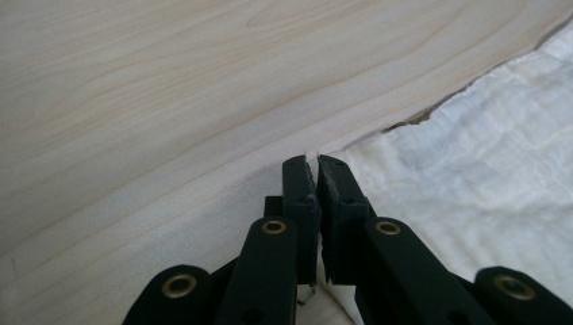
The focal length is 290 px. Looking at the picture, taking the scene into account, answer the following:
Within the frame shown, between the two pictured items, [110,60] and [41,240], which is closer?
[41,240]

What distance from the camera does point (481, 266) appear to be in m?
0.09

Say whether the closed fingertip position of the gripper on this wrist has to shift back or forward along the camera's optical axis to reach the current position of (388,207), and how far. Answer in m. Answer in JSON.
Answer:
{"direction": "back", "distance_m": 0.018}

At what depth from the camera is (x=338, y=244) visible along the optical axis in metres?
0.08

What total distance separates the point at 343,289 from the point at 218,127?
7.9 cm

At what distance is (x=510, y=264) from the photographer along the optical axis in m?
0.09

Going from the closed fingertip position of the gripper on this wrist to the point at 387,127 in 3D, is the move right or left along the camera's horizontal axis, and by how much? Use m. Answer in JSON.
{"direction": "right", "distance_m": 0.033}

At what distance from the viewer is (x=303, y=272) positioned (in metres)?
0.08

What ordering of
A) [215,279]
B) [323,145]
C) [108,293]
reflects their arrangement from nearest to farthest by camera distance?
[215,279] → [108,293] → [323,145]

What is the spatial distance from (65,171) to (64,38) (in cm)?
7.1

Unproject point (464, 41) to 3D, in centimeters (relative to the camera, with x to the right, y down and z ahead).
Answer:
(9.1, -6.1, 14.8)

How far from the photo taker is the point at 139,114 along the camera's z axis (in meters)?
0.13

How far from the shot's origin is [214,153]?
4.70 inches

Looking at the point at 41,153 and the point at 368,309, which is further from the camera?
the point at 41,153

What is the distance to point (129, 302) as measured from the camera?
0.10m

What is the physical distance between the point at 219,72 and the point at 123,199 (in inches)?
2.69

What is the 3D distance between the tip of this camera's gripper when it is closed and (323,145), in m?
0.02

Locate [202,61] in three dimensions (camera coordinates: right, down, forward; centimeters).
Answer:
(-3.9, -4.7, 13.8)

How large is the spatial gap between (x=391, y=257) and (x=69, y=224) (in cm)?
11.2

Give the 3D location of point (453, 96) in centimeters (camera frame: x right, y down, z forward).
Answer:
(7.8, -3.0, 13.4)

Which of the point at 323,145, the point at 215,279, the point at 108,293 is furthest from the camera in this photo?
the point at 323,145

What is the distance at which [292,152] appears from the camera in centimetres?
12.1

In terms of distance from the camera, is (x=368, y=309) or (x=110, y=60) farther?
(x=110, y=60)

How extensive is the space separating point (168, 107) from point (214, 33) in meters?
0.05

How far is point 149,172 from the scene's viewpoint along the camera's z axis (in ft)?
0.38

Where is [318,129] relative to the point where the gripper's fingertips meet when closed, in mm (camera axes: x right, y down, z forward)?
(3, -21, 13)

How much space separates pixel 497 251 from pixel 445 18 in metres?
0.12
